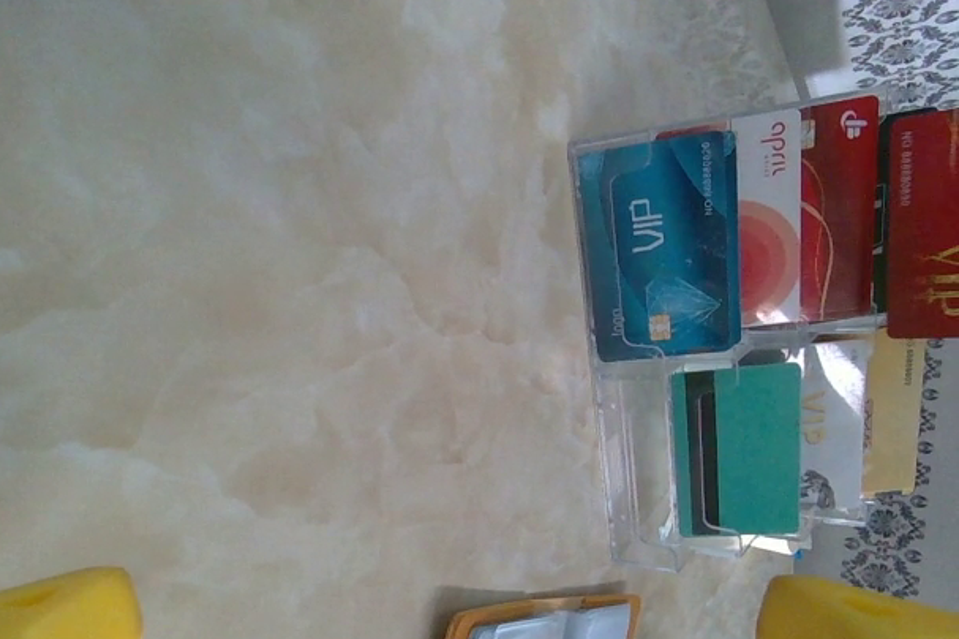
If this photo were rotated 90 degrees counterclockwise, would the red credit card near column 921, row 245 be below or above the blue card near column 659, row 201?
Above.
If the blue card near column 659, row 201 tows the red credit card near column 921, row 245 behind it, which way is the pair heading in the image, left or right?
Left.
